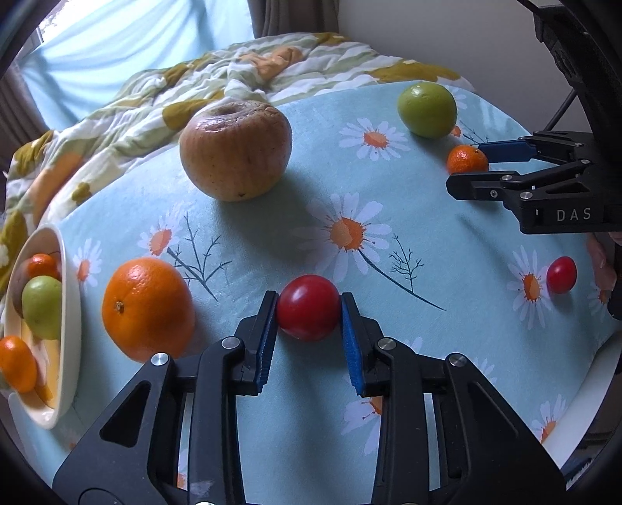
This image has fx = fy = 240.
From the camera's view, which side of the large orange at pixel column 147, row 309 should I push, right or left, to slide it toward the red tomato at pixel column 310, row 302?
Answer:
Left.
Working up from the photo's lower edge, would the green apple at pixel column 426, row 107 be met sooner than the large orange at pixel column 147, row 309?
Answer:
No.
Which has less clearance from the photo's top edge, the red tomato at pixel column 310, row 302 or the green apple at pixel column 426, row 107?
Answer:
The green apple.
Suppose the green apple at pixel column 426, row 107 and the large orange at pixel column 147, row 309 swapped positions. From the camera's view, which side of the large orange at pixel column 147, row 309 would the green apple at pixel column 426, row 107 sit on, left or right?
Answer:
Left.
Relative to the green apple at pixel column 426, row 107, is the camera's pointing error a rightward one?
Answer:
No.
